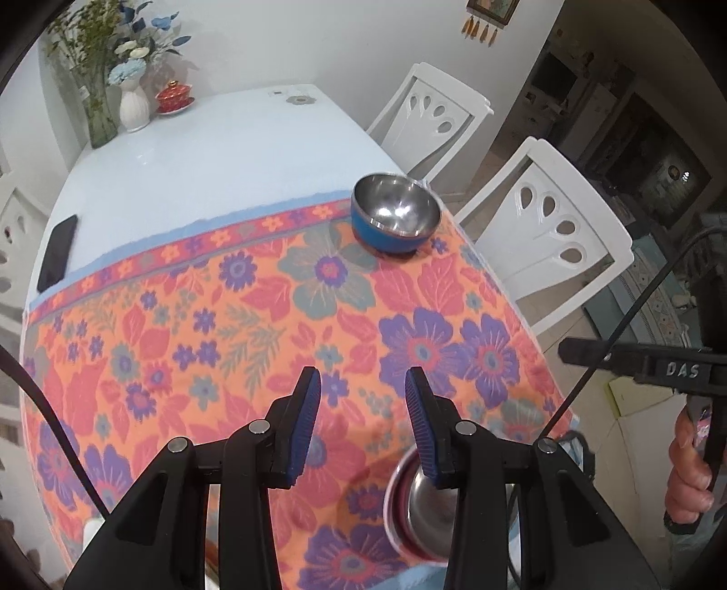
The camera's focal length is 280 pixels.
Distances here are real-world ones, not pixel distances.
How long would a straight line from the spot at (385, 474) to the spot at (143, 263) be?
About 15.4 inches
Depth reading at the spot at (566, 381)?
About 48.7 inches
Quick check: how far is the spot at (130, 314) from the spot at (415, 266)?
About 14.9 inches
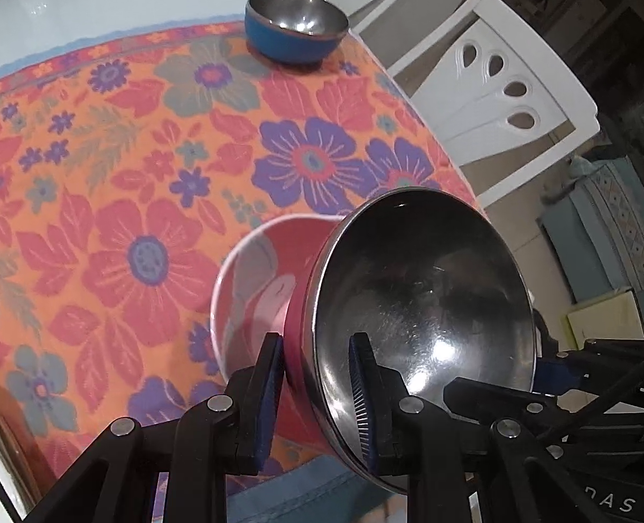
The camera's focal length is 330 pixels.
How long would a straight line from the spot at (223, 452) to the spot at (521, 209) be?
About 80.3 inches
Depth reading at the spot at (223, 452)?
About 2.5 inches
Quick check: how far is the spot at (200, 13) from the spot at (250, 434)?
About 19.3 inches
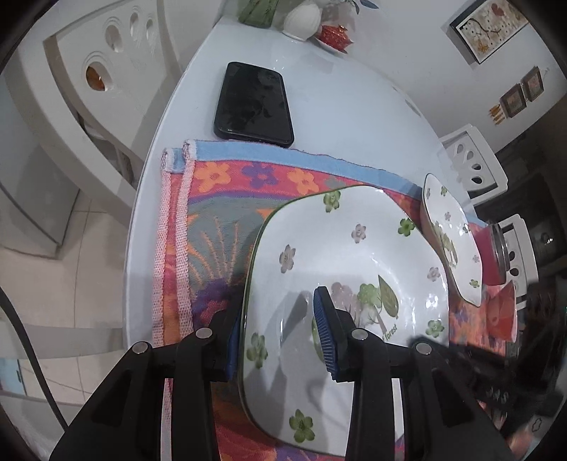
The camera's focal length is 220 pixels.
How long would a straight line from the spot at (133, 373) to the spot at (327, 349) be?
About 2.9 inches
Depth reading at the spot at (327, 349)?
About 3.1 inches
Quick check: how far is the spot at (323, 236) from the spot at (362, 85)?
About 19.3 inches
